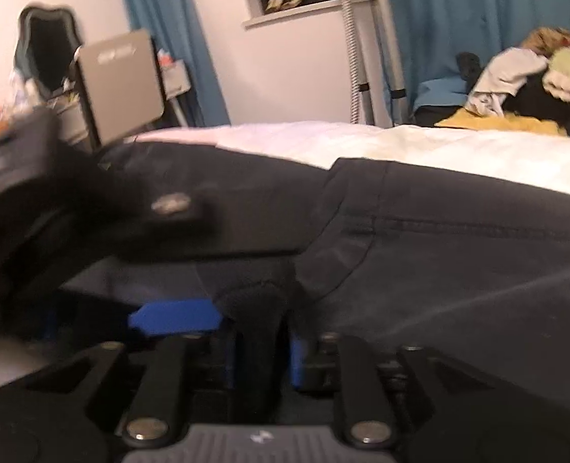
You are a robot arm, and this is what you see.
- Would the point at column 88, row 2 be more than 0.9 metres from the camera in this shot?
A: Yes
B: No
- A
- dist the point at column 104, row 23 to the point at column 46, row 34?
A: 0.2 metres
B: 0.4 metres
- B
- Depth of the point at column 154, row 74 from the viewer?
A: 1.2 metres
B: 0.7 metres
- A
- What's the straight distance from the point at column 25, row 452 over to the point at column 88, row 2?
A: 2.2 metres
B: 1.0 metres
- A
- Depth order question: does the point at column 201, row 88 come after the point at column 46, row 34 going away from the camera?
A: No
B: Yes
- B
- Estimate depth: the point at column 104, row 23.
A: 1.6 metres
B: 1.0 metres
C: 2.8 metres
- A
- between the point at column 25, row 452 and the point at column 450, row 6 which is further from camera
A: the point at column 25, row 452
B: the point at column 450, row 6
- B
